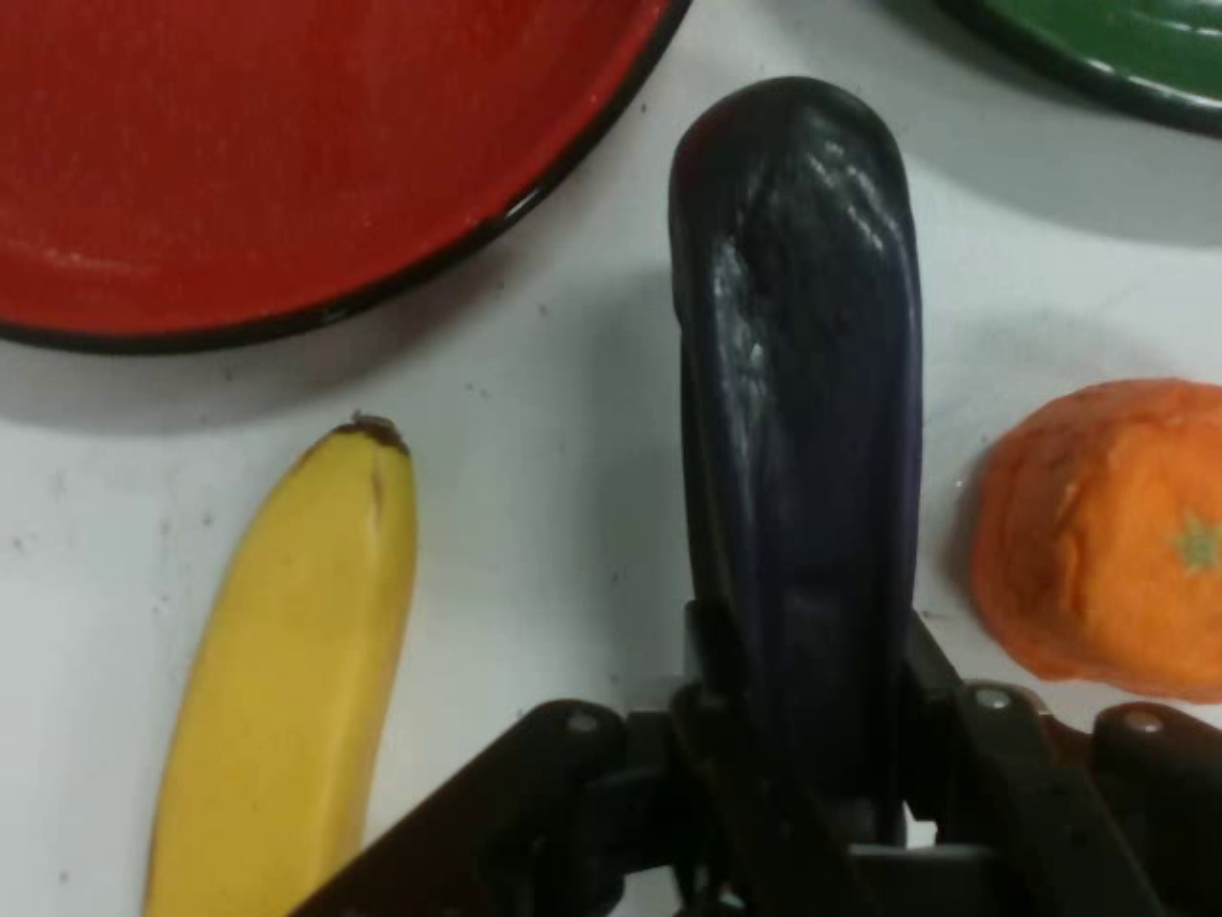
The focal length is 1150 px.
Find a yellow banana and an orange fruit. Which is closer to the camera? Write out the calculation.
Yellow banana: at (285, 688), depth ≈ 22.6 cm
Orange fruit: at (1110, 535), depth ≈ 19.2 cm
Depths: 19.2 < 22.6
Closer: orange fruit
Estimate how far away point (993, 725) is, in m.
0.129
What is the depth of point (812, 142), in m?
0.150
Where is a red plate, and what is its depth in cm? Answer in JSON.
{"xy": [247, 172], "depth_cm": 25.8}
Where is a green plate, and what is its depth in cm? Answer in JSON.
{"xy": [1129, 48], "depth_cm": 22.6}
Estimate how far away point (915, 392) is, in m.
0.156
